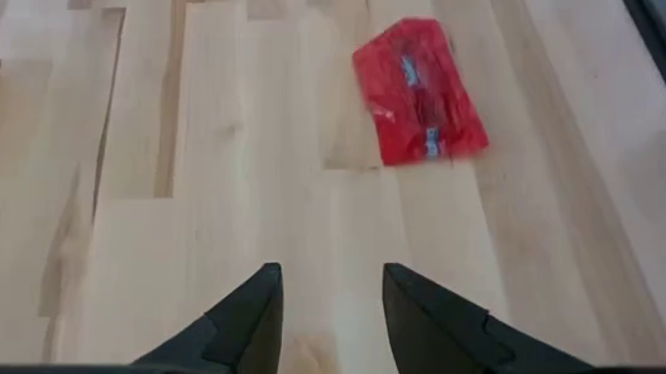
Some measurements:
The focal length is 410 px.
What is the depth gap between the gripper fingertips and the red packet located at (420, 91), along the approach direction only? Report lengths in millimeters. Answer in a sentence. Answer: Moving straight along its axis, the tool tip reaches the level of the red packet located at (420, 91) after 170 millimeters.
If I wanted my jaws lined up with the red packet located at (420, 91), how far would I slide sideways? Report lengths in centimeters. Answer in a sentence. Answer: The left/right displacement of the red packet located at (420, 91) relative to the tool tip is 6.7 centimeters right.
